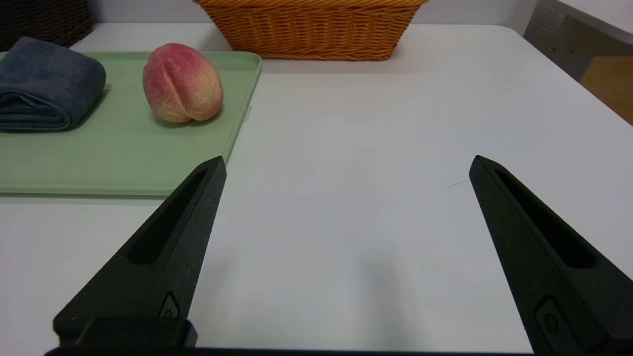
I'd like to know the width of the peach @ 181,83. Give it in metres. Reply in plain English.
Answer: About 0.070 metres.
Depth to the peach @ 181,83, please. Give it in metres. Reply in plain English.
Answer: Estimated at 0.287 metres.
